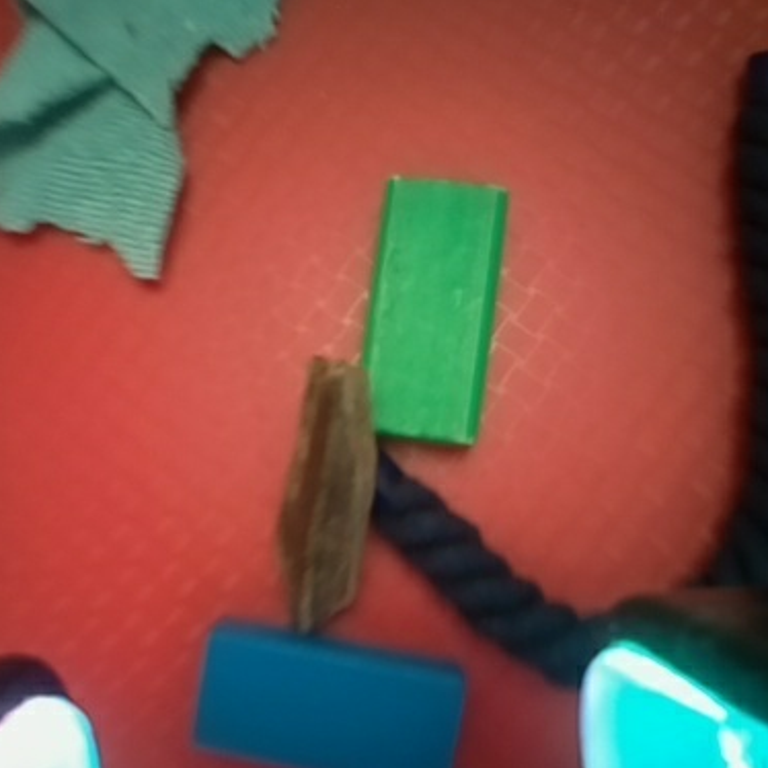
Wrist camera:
### Would the red tray at x=3, y=446 mostly fit inside a crop of the image's left half?
Yes.

### If this photo were mirrored left to right, would the part of the red tray at x=3, y=446 end up on the left half?
No.

